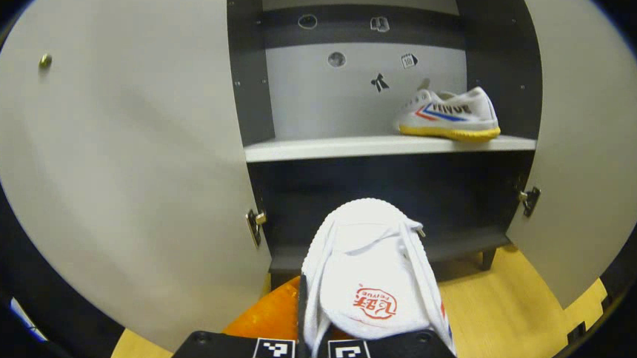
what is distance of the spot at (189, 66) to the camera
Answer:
Maybe 17.0 centimetres.
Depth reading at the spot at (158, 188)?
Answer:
Close to 14.8 centimetres.
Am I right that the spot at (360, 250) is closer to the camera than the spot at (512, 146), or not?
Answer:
yes
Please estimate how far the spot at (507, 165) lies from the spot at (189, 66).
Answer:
About 50.3 centimetres.
